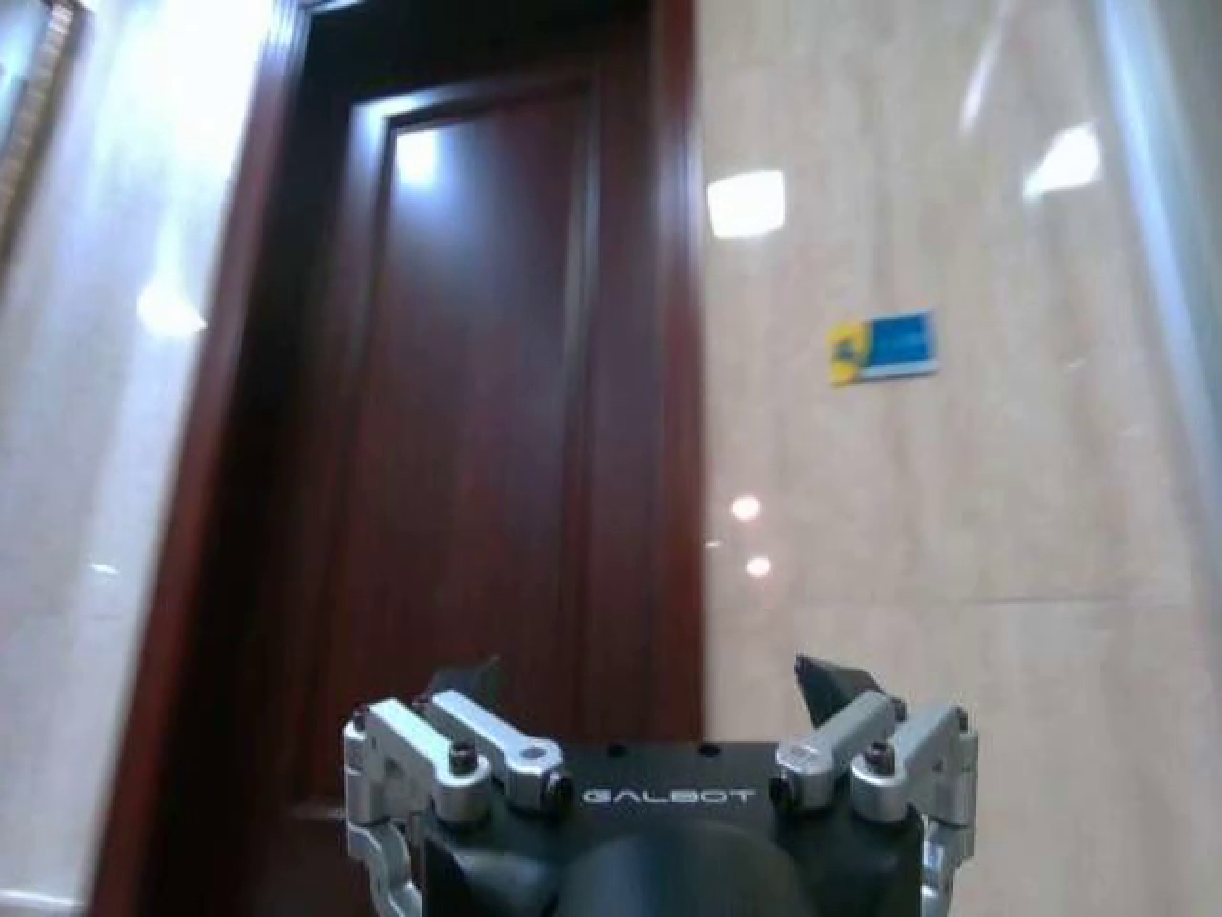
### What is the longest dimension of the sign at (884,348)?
About 12.4 cm.

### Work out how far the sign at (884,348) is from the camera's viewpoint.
About 77.6 cm.

